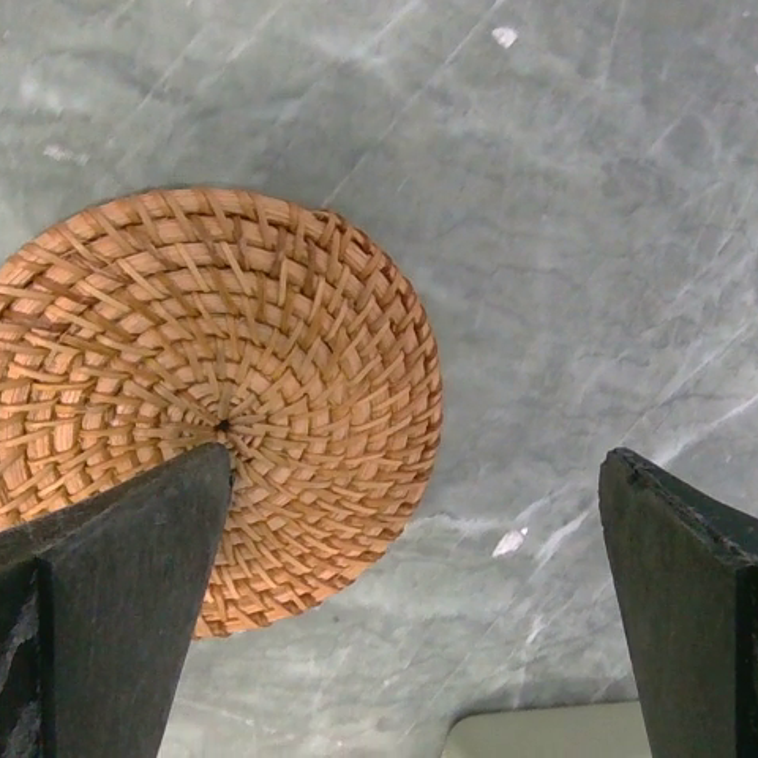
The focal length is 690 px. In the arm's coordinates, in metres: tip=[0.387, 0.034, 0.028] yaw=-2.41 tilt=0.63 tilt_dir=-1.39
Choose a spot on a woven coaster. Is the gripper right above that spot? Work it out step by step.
Woven coaster: pixel (204, 316)
Where the gripper would land: (390, 434)
Gap right in the picture ≈ -0.039 m
Gap up in the picture ≈ 0.032 m
Picture right, in the arm's axes = (cos(yaw), sin(yaw)) = (cos(-2.41), sin(-2.41)) = (-0.744, -0.668)
Picture up, in the arm's axes = (-sin(yaw), cos(yaw)) = (0.668, -0.744)
Move = gap right × picture right + gap up × picture up = -0.039 × (-0.744, -0.668) + 0.032 × (0.668, -0.744) = (0.050, 0.002) m
Target = tip + move = (0.387, 0.034) + (0.050, 0.002) = (0.437, 0.036) m
Distance to move = √(0.050² + 0.002²) = 0.050 m
Lined up (within 0.02 m)? 0.050 ≥ 0.02, so no
